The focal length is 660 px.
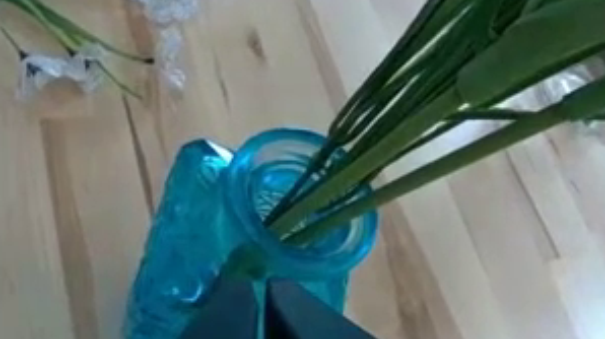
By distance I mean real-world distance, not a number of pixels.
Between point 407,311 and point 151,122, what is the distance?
0.16 metres

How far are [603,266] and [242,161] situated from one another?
0.993 feet

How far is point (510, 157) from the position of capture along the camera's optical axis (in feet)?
1.38

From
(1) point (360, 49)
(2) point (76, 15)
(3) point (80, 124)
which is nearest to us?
(3) point (80, 124)

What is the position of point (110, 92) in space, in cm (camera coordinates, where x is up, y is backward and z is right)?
(3.9, -32.3, -9.6)

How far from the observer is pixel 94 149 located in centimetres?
30.4

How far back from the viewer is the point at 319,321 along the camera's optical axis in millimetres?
88

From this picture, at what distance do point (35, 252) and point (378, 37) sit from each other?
0.830ft

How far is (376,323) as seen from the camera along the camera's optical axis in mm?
324

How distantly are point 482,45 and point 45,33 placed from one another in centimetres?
24.9

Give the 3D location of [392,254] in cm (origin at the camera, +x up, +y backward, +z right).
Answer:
(-4.4, -34.9, 4.5)

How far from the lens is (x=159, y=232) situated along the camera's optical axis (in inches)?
8.15

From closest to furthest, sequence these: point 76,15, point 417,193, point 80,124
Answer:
point 80,124 → point 76,15 → point 417,193

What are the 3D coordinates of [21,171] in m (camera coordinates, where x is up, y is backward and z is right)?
(-0.001, -0.283, -0.126)

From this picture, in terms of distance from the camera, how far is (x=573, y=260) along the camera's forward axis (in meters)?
0.40

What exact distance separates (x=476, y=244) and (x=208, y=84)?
0.17m

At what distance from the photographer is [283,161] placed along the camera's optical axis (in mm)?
192

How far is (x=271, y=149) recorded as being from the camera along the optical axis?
0.19m

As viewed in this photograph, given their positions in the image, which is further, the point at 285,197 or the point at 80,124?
the point at 80,124

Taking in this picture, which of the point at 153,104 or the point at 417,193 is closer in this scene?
the point at 153,104

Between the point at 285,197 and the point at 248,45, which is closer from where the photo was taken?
the point at 285,197

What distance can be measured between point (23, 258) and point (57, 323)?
3.2cm

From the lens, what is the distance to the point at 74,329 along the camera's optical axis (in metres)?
0.26
